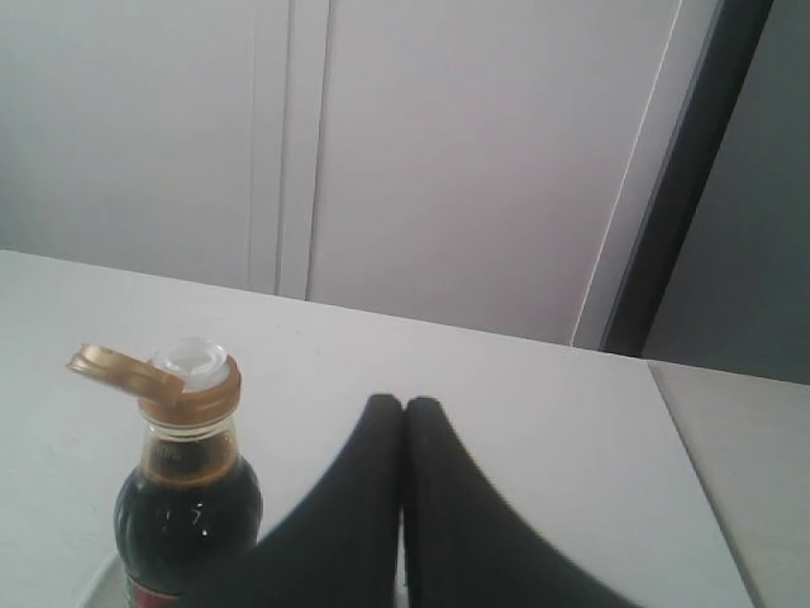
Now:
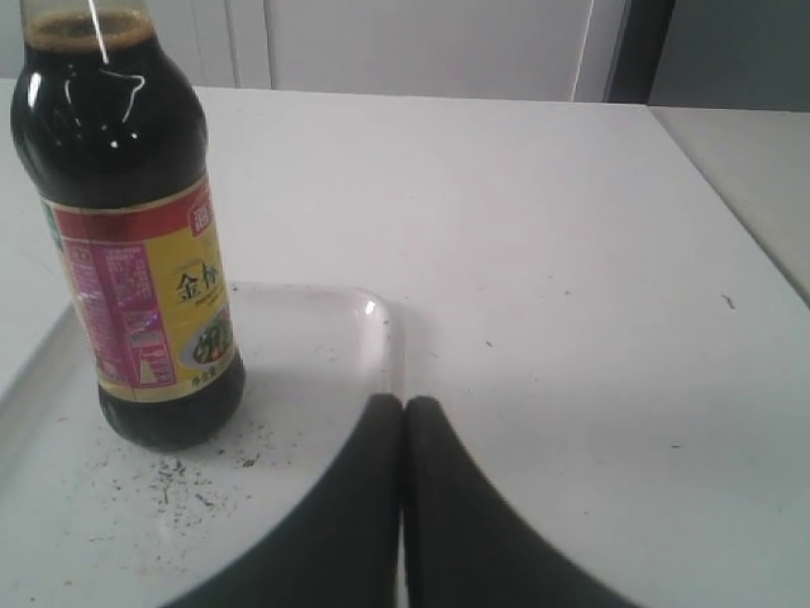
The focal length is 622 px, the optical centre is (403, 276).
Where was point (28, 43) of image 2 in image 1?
[146, 472]
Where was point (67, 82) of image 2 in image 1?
[166, 508]
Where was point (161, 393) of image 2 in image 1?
out of view
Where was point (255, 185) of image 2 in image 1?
[285, 421]
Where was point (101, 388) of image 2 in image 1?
out of view
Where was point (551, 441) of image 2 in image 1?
out of view
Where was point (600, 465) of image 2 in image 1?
out of view
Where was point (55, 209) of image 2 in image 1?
[134, 586]
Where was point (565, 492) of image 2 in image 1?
out of view
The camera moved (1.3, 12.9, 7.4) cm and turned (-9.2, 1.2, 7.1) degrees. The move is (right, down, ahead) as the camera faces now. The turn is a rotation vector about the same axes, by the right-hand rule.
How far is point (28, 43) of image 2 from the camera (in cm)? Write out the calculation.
In image 1: (146, 472)
Lens distortion: small
With the camera's turn undone = (146, 472) rotated by (9.2, -1.2, -7.1) degrees = (161, 398)
Shift in y = 398 - 43 = 355 px
Pixels from centre = 398 - 276 = 122 px
Depth = (focal length * move down - pixels from centre * move ahead) / shift = (622 * 12.9 - 122 * 7.4) / 355 = (8023.8 - 902.8) / 355 = 7121 / 355 = 20.1 cm
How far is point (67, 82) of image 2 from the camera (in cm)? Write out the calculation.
In image 1: (166, 508)
Lens distortion: small
With the camera's turn undone = (166, 508) rotated by (9.2, -1.2, -7.1) degrees = (186, 428)
Shift in y = 428 - 82 = 346 px
Pixels from centre = 428 - 276 = 152 px
Depth = (focal length * move down - pixels from centre * move ahead) / shift = (622 * 12.9 - 152 * 7.4) / 346 = (8023.8 - 1124.8) / 346 = 6899 / 346 = 19.9 cm
